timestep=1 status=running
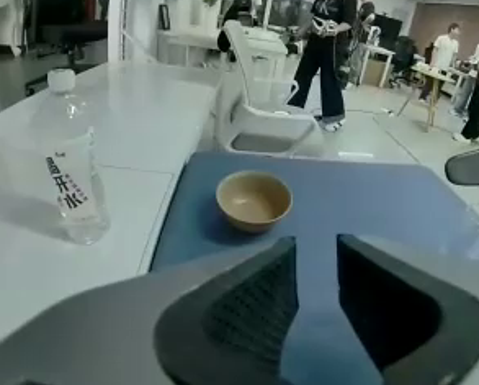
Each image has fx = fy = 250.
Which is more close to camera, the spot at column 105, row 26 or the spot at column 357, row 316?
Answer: spot at column 357, row 316
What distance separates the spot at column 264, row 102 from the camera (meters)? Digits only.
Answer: 1.36
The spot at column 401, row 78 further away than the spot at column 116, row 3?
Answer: yes
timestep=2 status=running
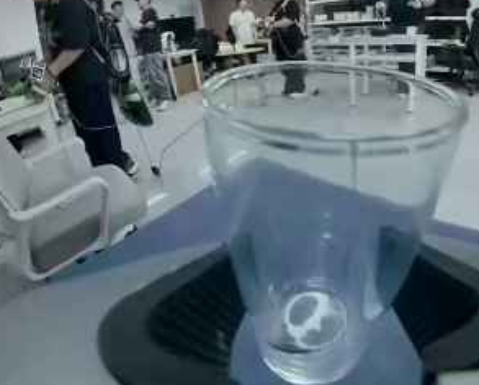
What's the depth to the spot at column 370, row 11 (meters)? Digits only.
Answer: 2.72
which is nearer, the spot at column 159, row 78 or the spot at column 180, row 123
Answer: spot at column 180, row 123
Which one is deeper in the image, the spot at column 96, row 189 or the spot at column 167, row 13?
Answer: spot at column 167, row 13
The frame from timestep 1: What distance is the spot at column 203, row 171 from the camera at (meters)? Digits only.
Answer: 0.49
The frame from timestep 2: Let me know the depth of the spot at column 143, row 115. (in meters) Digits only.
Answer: 1.44
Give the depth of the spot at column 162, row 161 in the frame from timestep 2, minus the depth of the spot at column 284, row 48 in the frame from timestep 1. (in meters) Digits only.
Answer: 0.79
